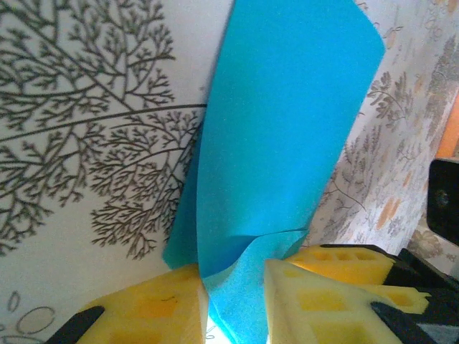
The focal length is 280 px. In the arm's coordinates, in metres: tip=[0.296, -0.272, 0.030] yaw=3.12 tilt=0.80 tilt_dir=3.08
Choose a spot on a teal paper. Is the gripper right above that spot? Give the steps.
Teal paper: pixel (298, 61)
Where the gripper would land: (214, 257)
Gap right in the image ≈ 0.041 m
Gap up in the image ≈ 0.063 m
Image right, in the arm's axes = (cos(yaw), sin(yaw)) = (cos(3.12), sin(3.12)) = (-1.000, 0.022)
Image up, in the arm's axes = (-sin(yaw), cos(yaw)) = (-0.022, -1.000)
Move = gap right · image right + gap up · image up = 0.041 · (-1.000, 0.022) + 0.063 · (-0.022, -1.000) = (-0.042, -0.062) m
Goal = tip + move = (0.296, -0.272) + (-0.042, -0.062) = (0.254, -0.334) m
Distance to move = √((-0.042)² + (-0.062)²) = 0.075 m
Lined up (within 0.02 m)? 0.075 ≥ 0.02, so no
